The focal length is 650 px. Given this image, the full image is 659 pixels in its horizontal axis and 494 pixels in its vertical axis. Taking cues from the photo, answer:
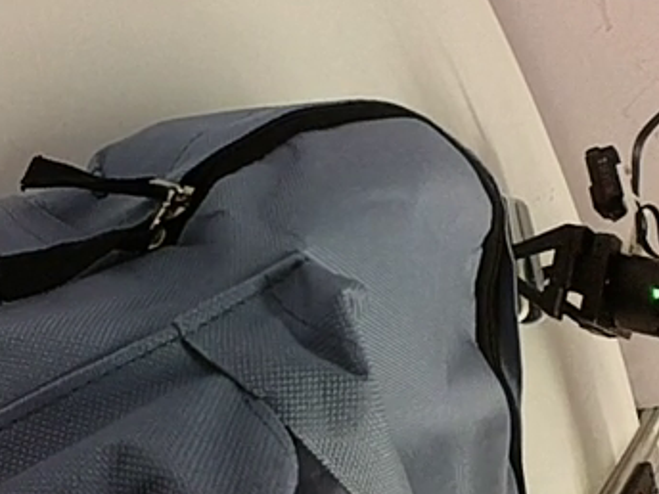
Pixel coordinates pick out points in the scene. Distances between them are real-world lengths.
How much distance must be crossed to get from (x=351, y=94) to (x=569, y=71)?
344 mm

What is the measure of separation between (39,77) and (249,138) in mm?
160

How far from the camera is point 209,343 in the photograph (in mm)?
132

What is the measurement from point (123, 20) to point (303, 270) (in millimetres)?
256

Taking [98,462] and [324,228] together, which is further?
[324,228]

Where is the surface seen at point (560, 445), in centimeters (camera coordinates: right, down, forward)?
(20.8, 17.3, 54.0)

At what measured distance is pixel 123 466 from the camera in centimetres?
10.3

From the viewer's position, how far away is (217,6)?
393mm

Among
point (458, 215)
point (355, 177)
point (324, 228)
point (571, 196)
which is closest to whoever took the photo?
point (324, 228)

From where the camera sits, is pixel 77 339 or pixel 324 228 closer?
pixel 77 339

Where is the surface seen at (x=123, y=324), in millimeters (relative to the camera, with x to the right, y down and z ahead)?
(-43, 16, 132)

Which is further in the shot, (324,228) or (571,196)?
(571,196)

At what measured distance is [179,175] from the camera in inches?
7.19

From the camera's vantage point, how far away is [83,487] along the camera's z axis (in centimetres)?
10.0

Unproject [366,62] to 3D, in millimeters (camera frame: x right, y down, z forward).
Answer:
(30, -141, 485)

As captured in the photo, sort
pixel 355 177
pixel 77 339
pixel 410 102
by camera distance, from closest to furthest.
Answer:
pixel 77 339, pixel 355 177, pixel 410 102

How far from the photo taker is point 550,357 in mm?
562

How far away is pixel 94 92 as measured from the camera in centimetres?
31.6

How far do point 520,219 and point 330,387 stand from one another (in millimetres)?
449

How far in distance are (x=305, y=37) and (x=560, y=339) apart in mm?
356

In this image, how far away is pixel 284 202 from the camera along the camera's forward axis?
0.18 meters

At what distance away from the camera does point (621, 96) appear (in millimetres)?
647

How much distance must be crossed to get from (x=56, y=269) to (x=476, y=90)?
508mm
